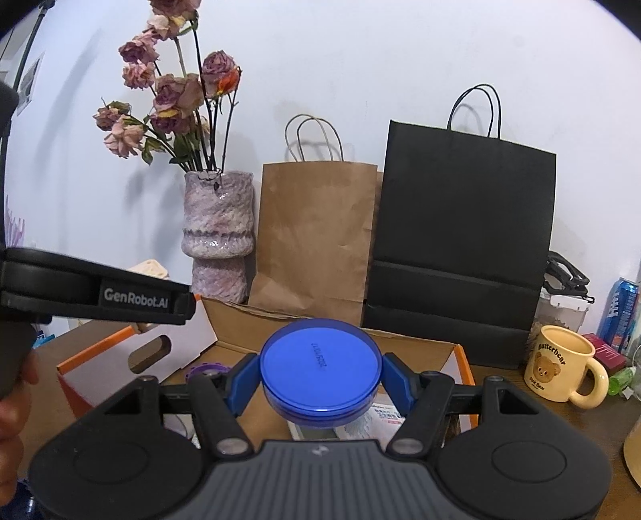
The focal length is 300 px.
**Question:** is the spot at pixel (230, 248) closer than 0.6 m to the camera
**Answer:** yes

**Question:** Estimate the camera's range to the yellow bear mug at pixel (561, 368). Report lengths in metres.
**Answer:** 0.283 m

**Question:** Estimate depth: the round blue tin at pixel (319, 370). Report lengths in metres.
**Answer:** 0.136 m

